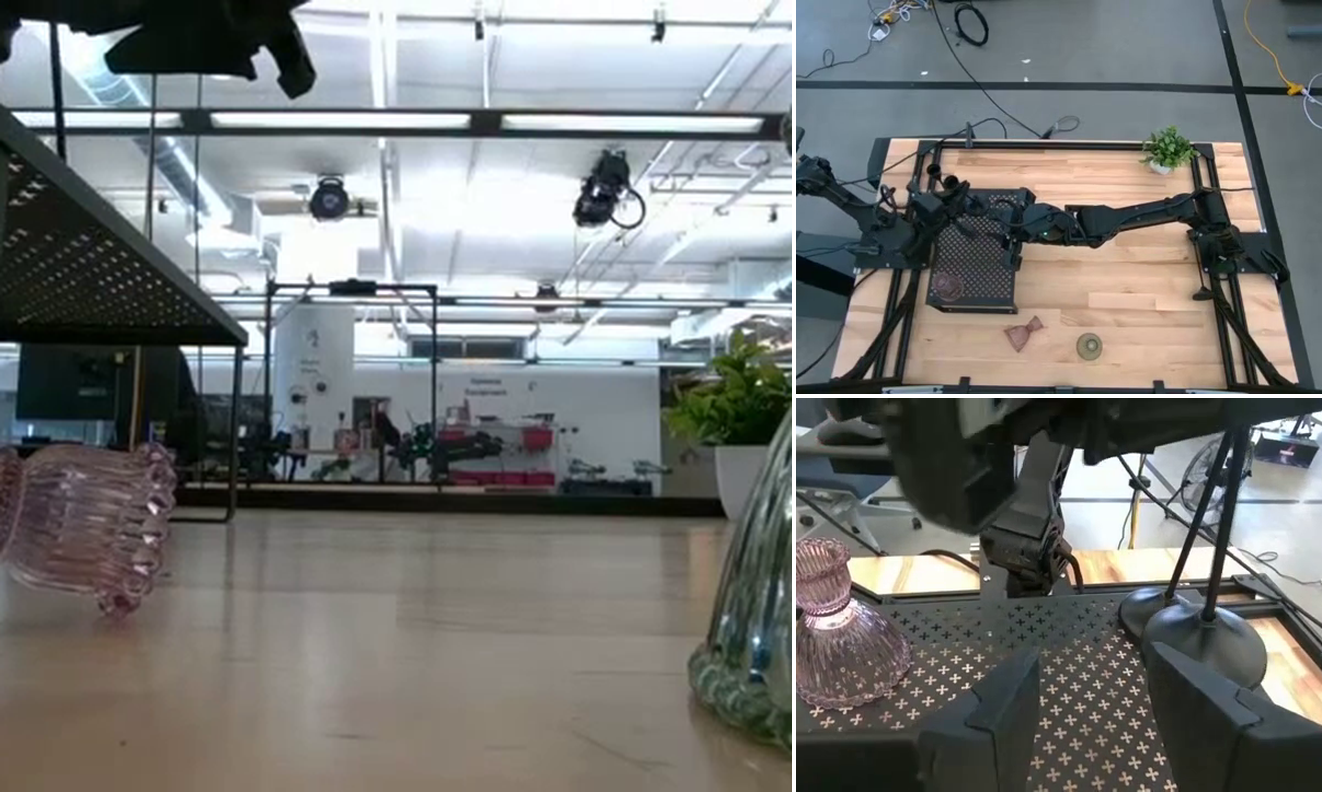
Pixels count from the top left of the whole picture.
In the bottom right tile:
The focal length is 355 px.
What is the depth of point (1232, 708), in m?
0.07
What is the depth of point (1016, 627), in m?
0.28
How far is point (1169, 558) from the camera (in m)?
0.60
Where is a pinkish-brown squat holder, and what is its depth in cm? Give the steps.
Position in the image: (830, 628)
Edges: (815, 538), (863, 705)
Size in the image = √((863 - 815)² + (705 - 538)²) = 174 px
Physical size ≈ 10.2 cm
Distance = focal length × physical size / size in the image = 355 × 10.2 / 174 = 20.8 cm
